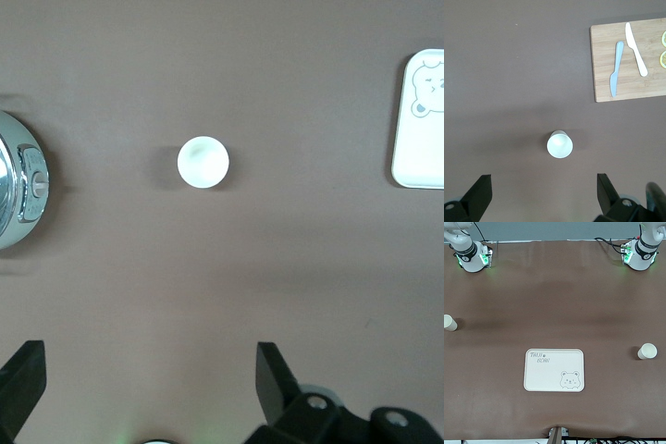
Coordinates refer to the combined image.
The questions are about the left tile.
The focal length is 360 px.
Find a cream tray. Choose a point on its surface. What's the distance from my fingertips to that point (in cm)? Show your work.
Where the fingertips would meet: pixel (150, 361), depth ≈ 16.4 cm
Cream tray: pixel (433, 131), depth ≈ 59.1 cm
Forward = object depth - fingertip depth = 59.1 - 16.4 = 42.7 cm
Right of the fingertips ≈ 44.3 cm
Down from the fingertips ≈ -22.0 cm
Straight-line distance = √(forward² + right² + down²) = √(42.7² + 44.3² + (-22.0)²) = 65.3 cm
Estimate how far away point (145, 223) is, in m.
0.643
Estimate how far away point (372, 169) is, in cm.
60.9
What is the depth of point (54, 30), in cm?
60.2
